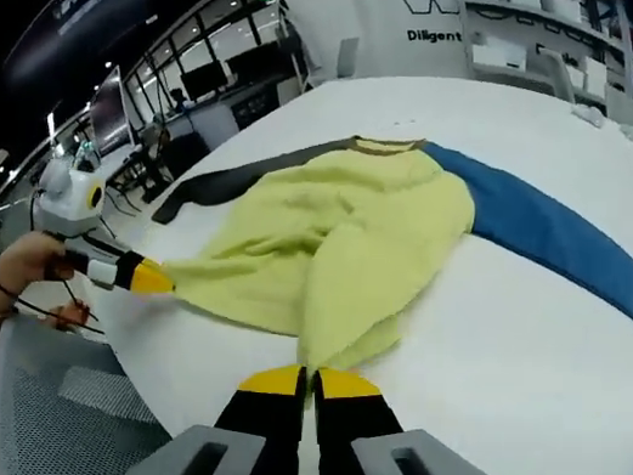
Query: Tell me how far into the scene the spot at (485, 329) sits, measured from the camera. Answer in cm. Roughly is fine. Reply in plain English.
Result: Roughly 16cm from the viewpoint.
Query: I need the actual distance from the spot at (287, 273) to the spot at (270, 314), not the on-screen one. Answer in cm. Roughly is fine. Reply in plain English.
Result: My estimate is 4cm.
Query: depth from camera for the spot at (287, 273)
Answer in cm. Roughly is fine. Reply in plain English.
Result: The camera is 24cm from the spot at (287, 273).
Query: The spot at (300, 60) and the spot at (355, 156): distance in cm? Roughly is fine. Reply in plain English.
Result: Looks like 242cm.
